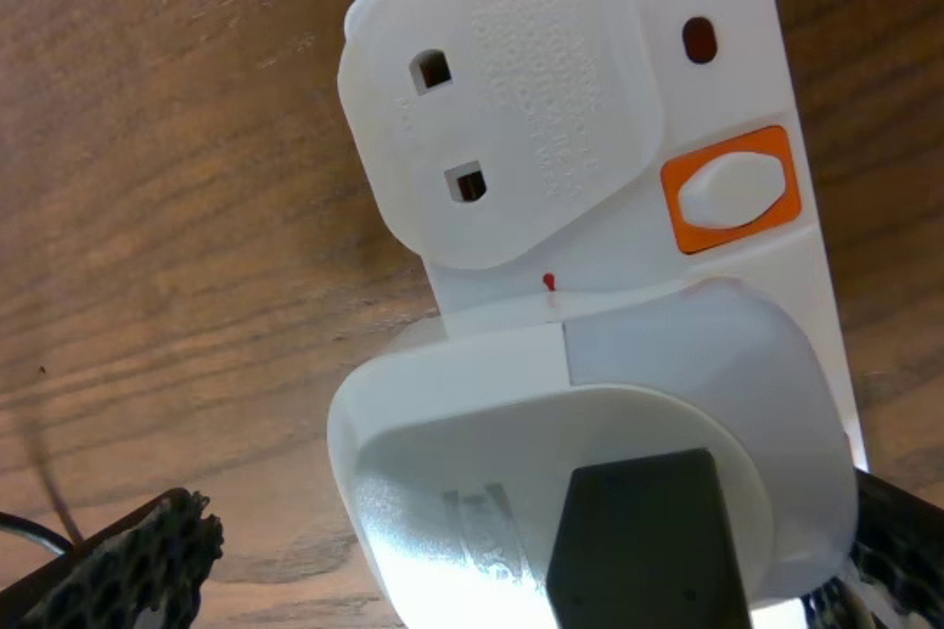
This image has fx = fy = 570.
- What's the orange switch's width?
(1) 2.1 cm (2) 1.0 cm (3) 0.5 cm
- 1
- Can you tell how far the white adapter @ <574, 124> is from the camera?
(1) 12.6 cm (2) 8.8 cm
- 2
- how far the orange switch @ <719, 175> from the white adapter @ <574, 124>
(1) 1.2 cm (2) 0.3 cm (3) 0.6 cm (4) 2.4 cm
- 4
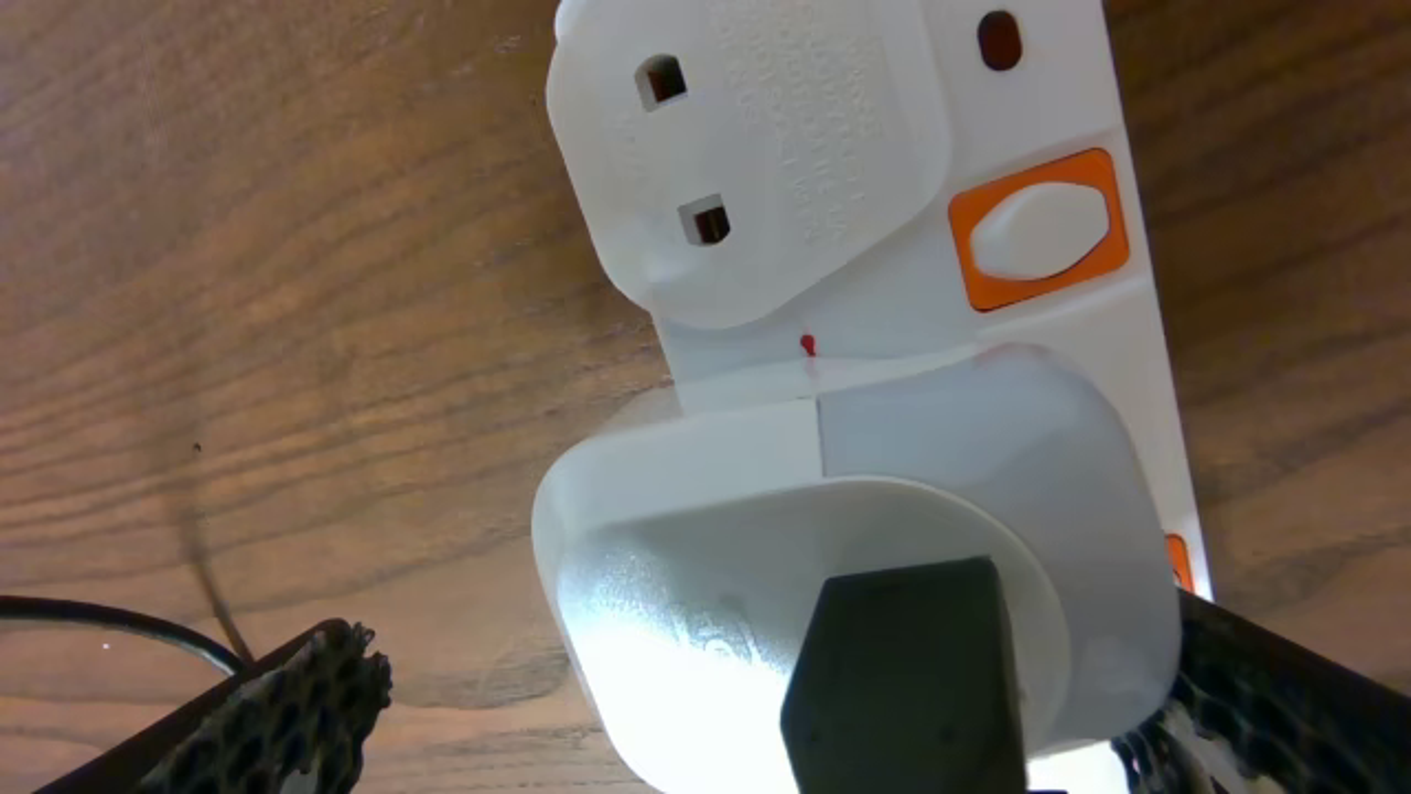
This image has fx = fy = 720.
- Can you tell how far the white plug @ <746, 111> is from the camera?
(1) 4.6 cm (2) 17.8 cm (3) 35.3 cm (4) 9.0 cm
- 4
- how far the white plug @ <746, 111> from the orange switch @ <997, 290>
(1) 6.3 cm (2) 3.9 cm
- 2
